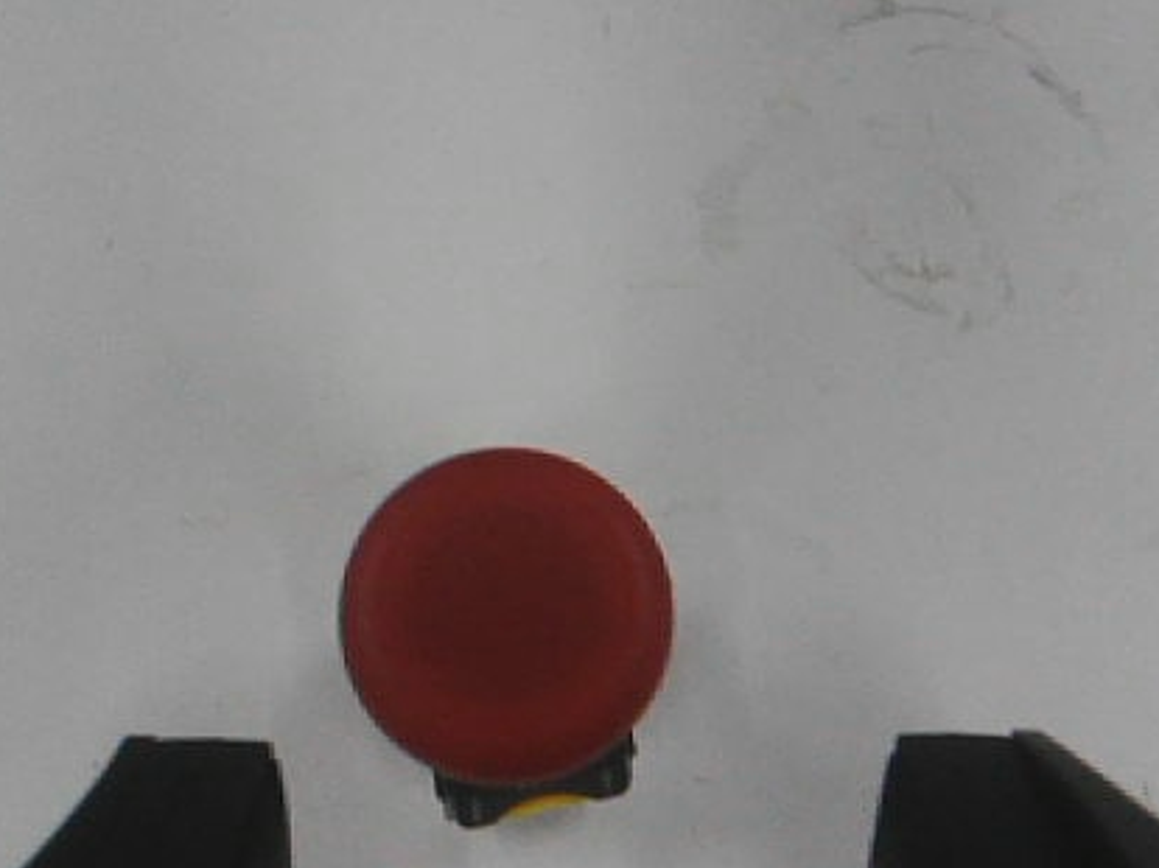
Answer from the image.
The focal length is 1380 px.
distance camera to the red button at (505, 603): 0.16 meters.
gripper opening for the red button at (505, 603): 0.04 meters.
